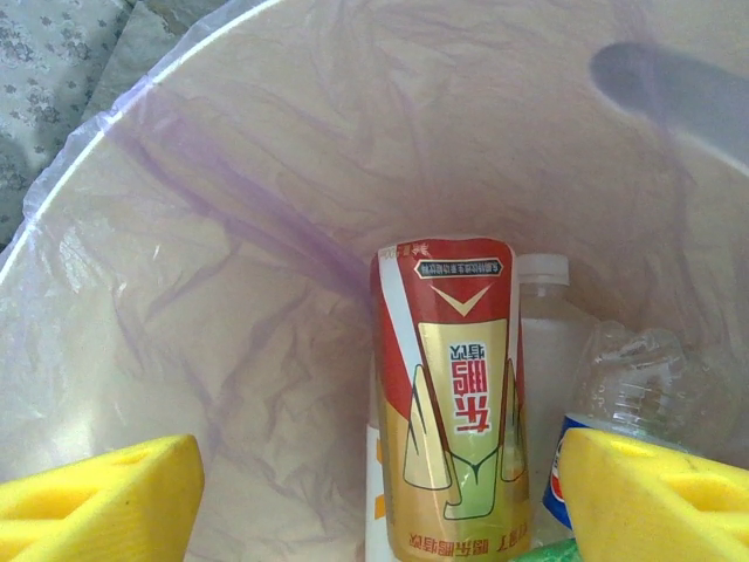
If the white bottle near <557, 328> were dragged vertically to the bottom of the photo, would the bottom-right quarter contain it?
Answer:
yes
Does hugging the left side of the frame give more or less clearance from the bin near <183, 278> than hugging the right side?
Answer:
less
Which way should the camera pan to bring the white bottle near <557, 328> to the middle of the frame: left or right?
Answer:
right
